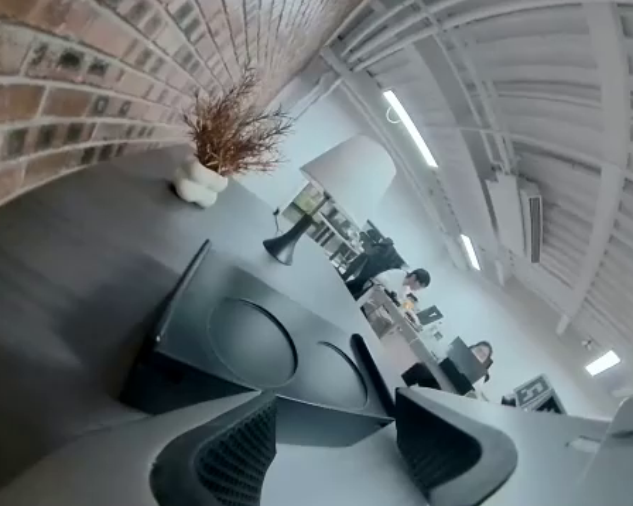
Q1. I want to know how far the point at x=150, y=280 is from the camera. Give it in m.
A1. Roughly 0.206 meters from the viewpoint.

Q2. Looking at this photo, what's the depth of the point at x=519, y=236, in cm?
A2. 228.9 centimeters.

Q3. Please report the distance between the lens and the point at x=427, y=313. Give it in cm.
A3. 171.8 centimeters from the camera.

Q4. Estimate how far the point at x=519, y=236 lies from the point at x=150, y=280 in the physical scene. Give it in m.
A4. Around 3.655 meters, point to point.

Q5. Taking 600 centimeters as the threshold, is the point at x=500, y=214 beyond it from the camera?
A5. No.

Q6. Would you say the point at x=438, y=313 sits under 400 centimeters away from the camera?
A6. Yes.

